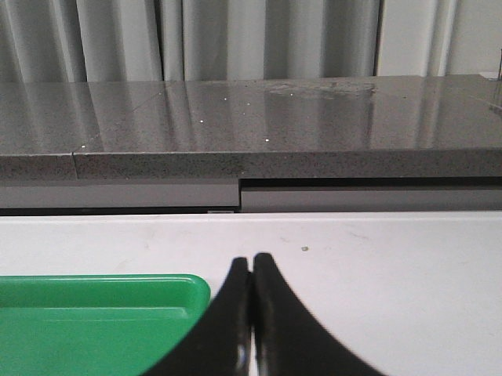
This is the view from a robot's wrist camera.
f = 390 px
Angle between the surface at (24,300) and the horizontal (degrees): 68
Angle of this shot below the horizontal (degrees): 25
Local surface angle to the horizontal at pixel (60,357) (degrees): 3
